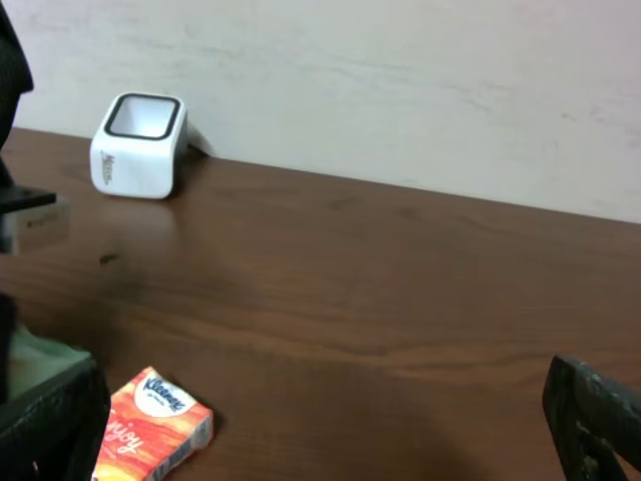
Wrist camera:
Where is the small orange tissue packet at pixel column 160, row 421 vertically relative to where my hand is pointing, in the wrist camera image? Roughly is fine. Don't use digits. Answer: down by four inches
Lateral shift needed to align the end effector with the small orange tissue packet at pixel column 160, row 421? Roughly is fine. Don't use digits. Answer: left by three inches
How far ahead of the fingertips, along the gripper's axis, is the small orange tissue packet at pixel column 160, row 421? Roughly is fine. Don't use digits. Answer: four inches
